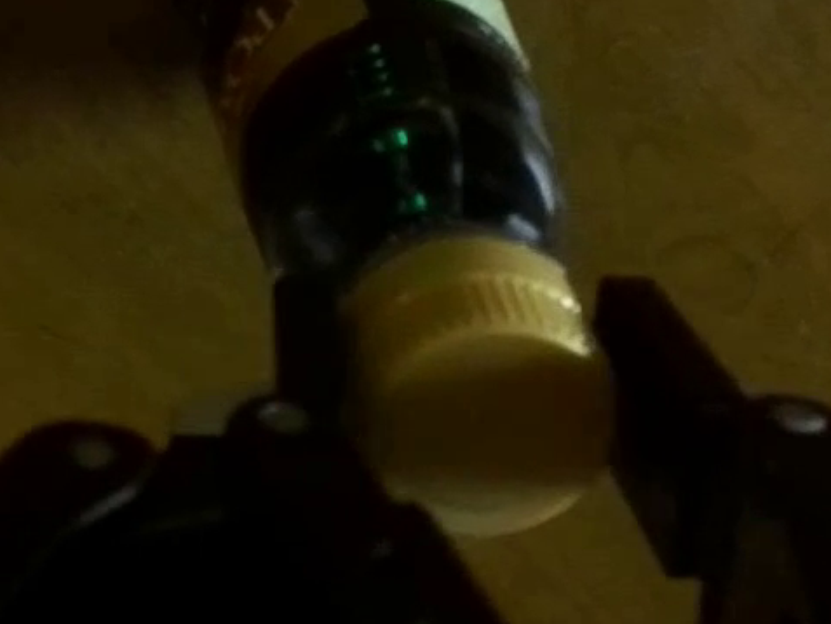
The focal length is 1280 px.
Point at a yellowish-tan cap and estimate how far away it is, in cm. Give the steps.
Pixel: (478, 370)
Endpoints: (467, 236), (490, 534)
Span in pixels = √((490 − 467)² + (534 − 236)²) = 299 px
Real span ≈ 3.8 cm
Depth = focal length × real span / span in pixels = 1280 × 3.8 / 299 = 16.3 cm
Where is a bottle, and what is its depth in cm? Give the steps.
Pixel: (370, 91)
Endpoints: (253, 229), (543, 129)
Span in pixels = √((543 − 253)² + (229 − 129)²) = 307 px
Real span ≈ 4.7 cm
Depth = focal length × real span / span in pixels = 1280 × 4.7 / 307 = 19.6 cm
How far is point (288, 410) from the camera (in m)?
0.129
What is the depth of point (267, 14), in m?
0.226
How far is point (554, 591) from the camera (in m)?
0.459
